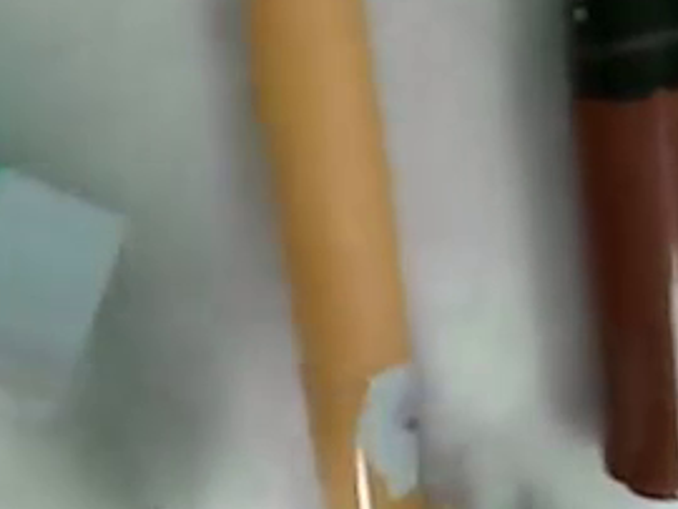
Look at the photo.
Along the camera's viewing axis, the spot at (x=598, y=199) is 0.127 m out.
By my estimate, the spot at (x=546, y=26) is 0.126 m from the camera.
The range from the camera to the spot at (x=571, y=287) is 0.136 m.
The distance between the lens and the orange pen at (x=322, y=211) is 0.123 m.
